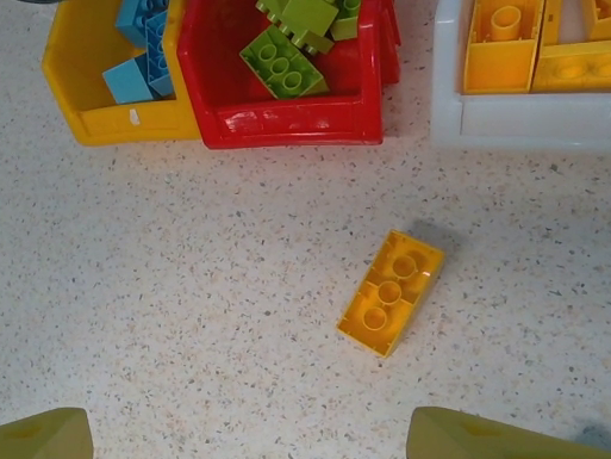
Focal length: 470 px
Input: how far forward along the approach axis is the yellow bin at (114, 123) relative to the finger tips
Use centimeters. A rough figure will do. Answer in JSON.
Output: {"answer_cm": 29}
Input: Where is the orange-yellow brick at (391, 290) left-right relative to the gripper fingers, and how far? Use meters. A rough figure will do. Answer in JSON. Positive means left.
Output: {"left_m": -0.08}
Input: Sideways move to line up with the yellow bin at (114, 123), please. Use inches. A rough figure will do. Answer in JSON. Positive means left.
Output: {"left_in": 4}
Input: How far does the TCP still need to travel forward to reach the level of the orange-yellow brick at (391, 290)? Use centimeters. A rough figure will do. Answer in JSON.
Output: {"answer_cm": 15}
